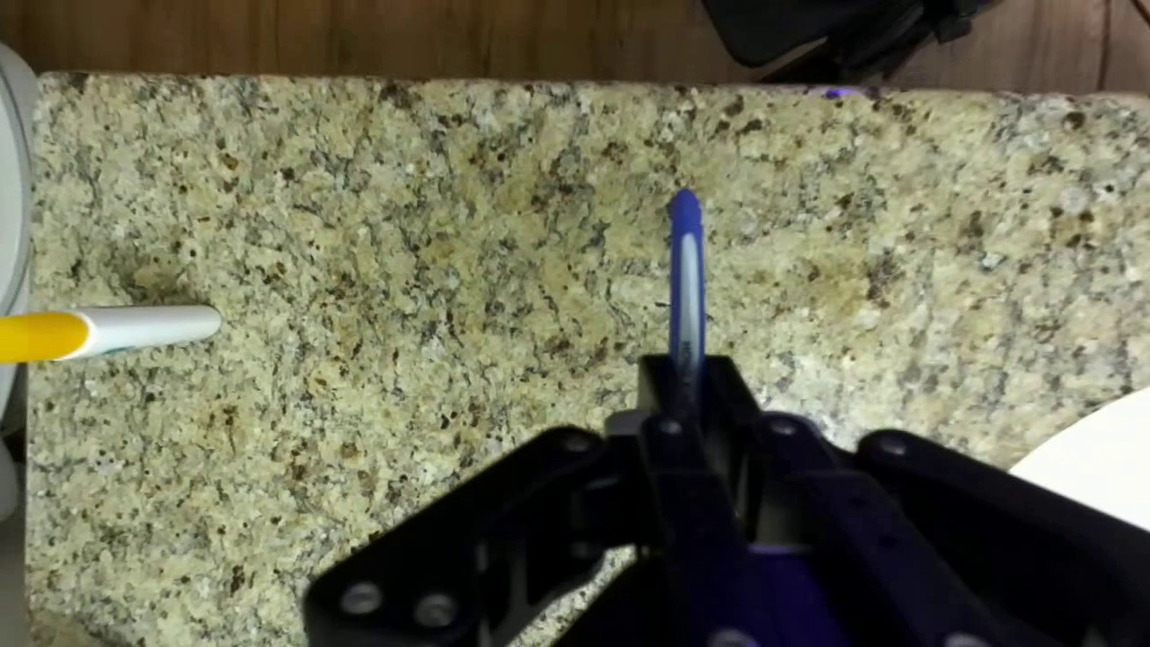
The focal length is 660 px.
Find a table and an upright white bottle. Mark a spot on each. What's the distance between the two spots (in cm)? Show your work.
Table: at (404, 225), depth ≈ 35.9 cm
Upright white bottle: at (154, 329), depth ≈ 33.4 cm
Difference across the image ≈ 13.3 cm
Depth difference = 35.9 − 33.4 = 2.5 cm
Total distance = √(difference across the image² + depth difference²) = √(13.3² + 2.5²) = 13.5 cm
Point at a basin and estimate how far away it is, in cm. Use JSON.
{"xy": [1101, 472], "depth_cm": 30.3}
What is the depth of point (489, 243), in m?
0.351
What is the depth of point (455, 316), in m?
0.357
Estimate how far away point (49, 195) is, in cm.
40.1
